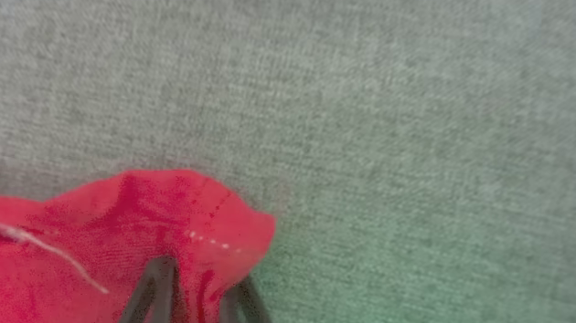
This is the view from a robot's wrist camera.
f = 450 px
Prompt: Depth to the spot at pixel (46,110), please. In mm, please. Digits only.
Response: 94

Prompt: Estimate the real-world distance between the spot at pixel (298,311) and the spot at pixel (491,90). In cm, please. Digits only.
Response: 6.4

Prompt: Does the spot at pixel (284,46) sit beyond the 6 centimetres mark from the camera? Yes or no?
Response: Yes

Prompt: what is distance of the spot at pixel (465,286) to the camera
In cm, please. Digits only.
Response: 10.5

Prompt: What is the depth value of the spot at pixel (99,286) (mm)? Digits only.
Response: 88

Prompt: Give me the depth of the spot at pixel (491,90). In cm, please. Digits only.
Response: 11.1

